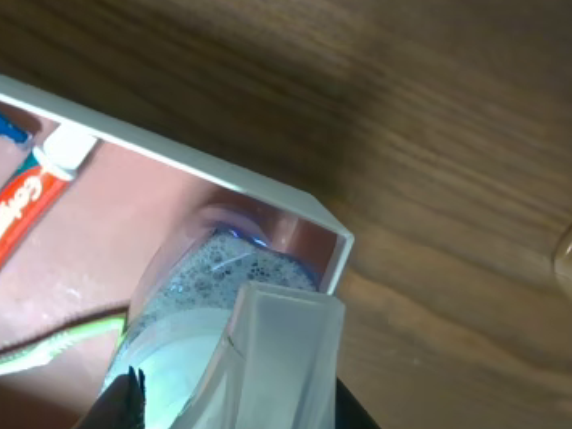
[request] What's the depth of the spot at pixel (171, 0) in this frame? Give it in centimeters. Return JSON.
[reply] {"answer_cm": 22.8}
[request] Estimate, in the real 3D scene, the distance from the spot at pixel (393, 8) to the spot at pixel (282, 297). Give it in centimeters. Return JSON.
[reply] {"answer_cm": 19.5}
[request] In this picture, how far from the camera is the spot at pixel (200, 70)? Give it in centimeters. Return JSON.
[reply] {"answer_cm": 23.4}
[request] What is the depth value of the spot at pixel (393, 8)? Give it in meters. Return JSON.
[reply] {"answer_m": 0.238}
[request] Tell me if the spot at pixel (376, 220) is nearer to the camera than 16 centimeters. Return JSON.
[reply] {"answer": false}
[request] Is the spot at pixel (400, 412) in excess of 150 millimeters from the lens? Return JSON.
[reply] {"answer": true}
